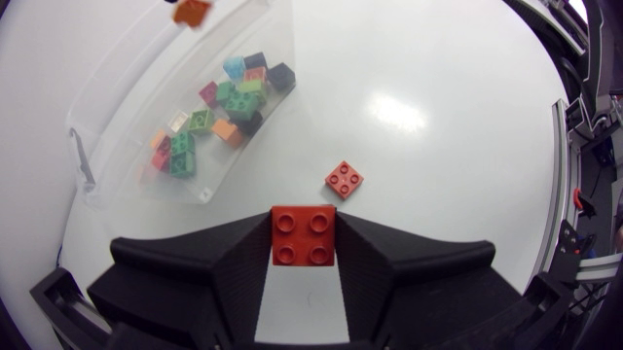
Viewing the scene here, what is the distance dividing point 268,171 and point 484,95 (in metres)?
0.369

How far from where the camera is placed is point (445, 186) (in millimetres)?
236

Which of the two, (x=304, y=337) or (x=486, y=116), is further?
(x=486, y=116)

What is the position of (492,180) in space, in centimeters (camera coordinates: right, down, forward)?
(26.6, 3.1, 22.4)

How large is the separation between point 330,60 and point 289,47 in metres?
0.106

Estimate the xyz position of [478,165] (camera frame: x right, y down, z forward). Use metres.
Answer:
(0.244, 0.010, 0.235)

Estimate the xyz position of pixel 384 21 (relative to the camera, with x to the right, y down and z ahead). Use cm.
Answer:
(15.8, -26.2, 34.3)

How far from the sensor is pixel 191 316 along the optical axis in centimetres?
3.0

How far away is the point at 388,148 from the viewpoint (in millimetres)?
263

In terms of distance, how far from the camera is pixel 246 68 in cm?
19.4

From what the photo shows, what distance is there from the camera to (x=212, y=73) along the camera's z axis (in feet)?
0.511

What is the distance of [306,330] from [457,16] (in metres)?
0.654

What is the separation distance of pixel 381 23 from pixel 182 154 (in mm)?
394

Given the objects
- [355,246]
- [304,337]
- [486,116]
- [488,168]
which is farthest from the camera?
[486,116]

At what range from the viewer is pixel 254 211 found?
10.34 inches

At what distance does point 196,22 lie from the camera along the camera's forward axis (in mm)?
149

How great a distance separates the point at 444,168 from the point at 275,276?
0.817 feet

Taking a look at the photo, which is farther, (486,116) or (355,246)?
(486,116)

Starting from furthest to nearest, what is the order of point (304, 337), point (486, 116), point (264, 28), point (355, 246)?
point (486, 116), point (304, 337), point (264, 28), point (355, 246)

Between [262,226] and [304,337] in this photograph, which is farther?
[304,337]

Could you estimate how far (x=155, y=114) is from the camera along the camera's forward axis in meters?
0.122

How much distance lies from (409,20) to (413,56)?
113 millimetres

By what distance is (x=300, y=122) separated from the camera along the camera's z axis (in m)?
0.294
